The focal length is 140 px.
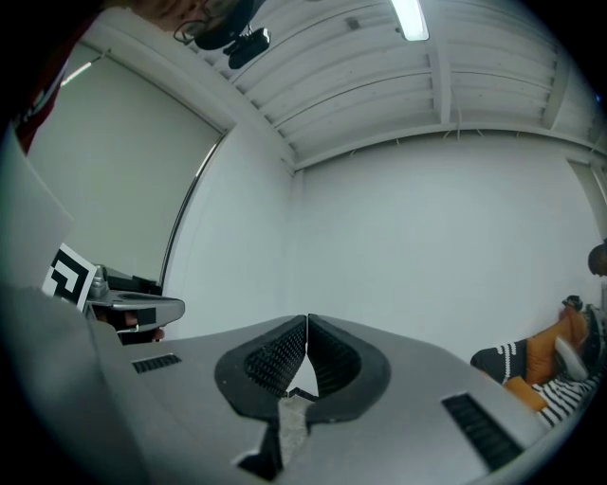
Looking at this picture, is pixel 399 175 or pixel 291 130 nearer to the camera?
pixel 399 175

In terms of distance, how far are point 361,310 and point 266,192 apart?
150.6cm

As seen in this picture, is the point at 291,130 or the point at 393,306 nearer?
the point at 393,306

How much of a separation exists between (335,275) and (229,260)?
0.945 m

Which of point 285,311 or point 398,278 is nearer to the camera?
point 398,278

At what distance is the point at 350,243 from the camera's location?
4.315 feet

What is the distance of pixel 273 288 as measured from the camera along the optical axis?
4.868 ft

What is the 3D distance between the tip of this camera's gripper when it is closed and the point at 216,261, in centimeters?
110.8

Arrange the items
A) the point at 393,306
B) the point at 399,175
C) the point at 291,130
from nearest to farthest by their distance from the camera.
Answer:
the point at 393,306 < the point at 399,175 < the point at 291,130

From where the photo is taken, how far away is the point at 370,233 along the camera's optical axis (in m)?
1.238

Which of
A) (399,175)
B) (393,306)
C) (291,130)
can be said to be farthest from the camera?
(291,130)

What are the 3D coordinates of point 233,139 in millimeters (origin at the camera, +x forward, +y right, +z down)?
(1114, -707, -1015)

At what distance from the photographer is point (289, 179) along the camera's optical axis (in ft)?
6.229

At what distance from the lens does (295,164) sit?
183.0 centimetres

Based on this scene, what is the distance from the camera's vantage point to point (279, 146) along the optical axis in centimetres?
159.1

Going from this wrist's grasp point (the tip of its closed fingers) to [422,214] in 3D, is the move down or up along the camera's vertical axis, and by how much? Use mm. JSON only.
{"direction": "up", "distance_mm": 306}

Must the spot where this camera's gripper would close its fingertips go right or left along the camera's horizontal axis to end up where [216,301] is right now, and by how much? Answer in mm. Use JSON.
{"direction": "left", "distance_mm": 676}

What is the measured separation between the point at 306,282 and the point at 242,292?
635 millimetres

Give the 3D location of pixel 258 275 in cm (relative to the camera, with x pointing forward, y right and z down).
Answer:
(132.6, -46.6, 30.8)

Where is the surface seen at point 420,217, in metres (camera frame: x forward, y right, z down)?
(1.026, 0.989, -0.228)

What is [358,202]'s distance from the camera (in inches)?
54.36

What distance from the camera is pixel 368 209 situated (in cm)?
130.6

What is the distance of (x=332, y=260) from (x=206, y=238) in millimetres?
1105

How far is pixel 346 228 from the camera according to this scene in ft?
4.518

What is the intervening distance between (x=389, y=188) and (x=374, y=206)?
0.820 feet

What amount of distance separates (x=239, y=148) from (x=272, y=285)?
146.4 centimetres

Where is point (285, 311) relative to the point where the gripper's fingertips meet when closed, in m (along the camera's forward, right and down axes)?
(1.354, -0.216, 0.688)
